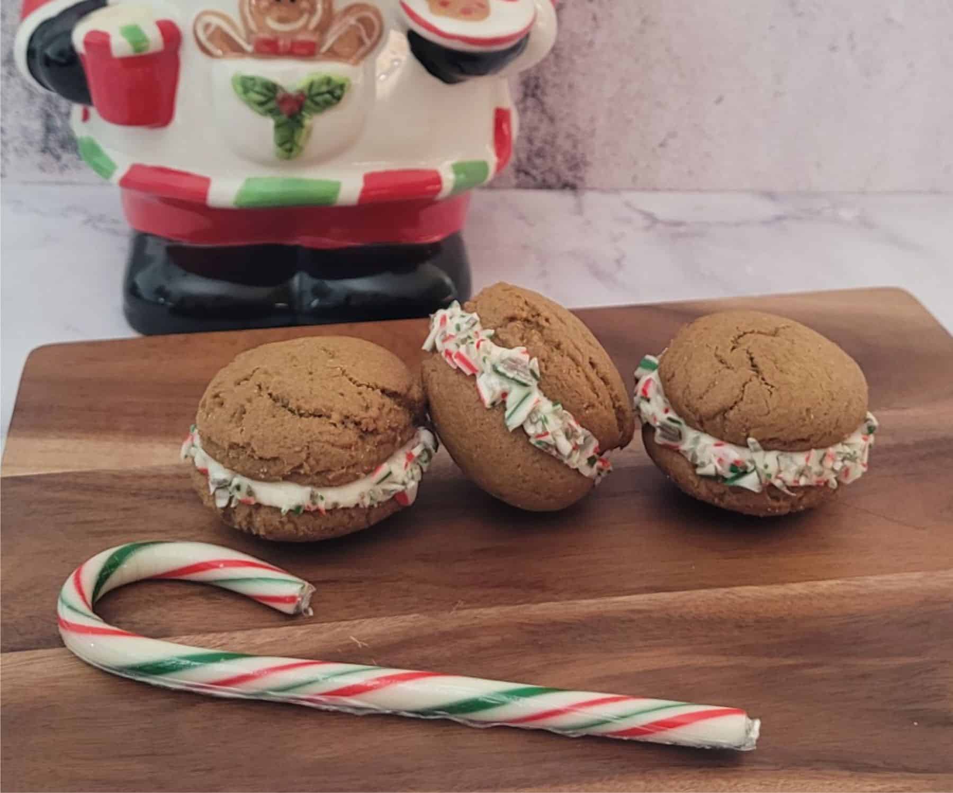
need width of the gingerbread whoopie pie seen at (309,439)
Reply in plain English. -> Somewhere near 0.057 m.
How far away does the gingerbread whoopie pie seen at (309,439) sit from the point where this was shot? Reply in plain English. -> Roughly 0.383 m from the viewpoint.
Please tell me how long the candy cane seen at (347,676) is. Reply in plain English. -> Somewhere around 0.153 m.
